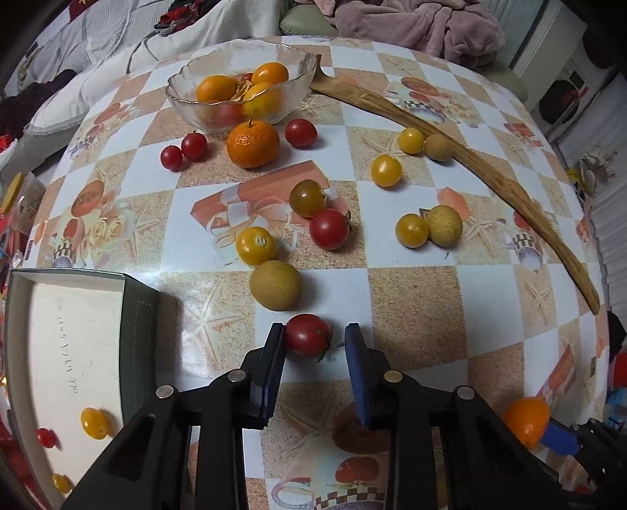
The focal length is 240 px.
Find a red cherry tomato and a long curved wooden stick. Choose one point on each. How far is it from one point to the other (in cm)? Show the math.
Red cherry tomato: pixel (307, 334), depth ≈ 11.0 cm
Long curved wooden stick: pixel (470, 157), depth ≈ 17.3 cm
Offset across the image ≈ 19.8 cm
Depth offset = 17.3 - 11.0 = 6.3 cm
Straight-line distance = sqrt(offset across the image^2 + depth offset^2) = sqrt(19.8^2 + 6.3^2) = 20.8 cm
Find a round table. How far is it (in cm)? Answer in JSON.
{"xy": [412, 298], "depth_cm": 13.9}
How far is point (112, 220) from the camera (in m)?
0.141
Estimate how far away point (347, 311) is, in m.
0.134
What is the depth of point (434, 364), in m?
0.127
